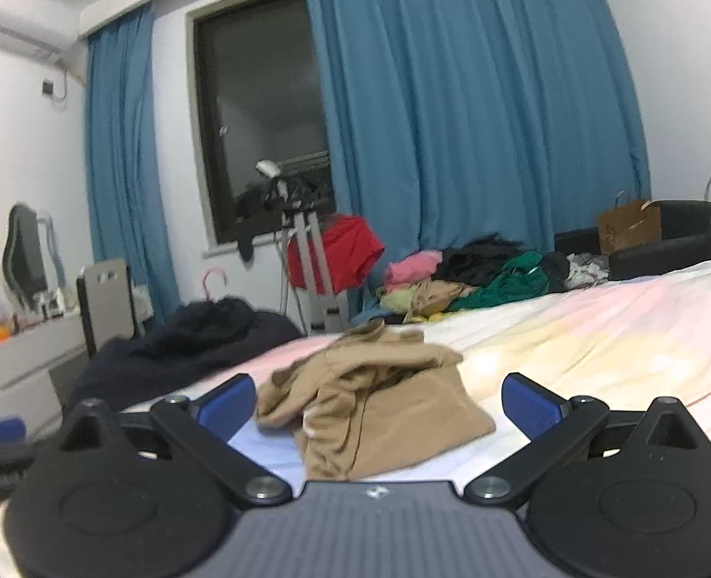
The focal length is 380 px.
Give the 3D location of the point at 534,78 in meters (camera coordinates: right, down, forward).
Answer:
(0.871, -1.041, 1.536)

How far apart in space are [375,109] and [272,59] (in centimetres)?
74.7

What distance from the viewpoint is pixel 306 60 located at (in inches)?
71.26

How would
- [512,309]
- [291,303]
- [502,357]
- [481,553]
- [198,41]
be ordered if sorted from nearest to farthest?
[481,553], [502,357], [512,309], [291,303], [198,41]

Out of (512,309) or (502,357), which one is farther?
(512,309)

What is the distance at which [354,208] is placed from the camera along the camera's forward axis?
1691 mm

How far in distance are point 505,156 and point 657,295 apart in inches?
47.25

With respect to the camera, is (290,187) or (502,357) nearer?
(502,357)

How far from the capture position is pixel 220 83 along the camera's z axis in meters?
1.874

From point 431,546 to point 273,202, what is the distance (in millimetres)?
1221

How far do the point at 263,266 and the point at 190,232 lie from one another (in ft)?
1.494

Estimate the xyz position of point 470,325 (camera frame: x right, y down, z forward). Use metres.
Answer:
(0.218, 0.070, 0.703)

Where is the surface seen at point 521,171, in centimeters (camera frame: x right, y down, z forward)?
(77.8, -55.8, 163.4)

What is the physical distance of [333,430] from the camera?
16.59 inches

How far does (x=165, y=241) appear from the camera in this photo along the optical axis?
1.872 meters

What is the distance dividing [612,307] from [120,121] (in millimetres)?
2330

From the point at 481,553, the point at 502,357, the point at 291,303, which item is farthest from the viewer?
the point at 291,303

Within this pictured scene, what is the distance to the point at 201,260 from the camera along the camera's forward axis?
192.9 cm

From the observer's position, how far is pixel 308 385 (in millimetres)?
458

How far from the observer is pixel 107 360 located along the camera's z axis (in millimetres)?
620

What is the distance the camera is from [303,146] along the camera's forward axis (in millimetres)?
1928

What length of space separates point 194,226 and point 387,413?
177.3 centimetres
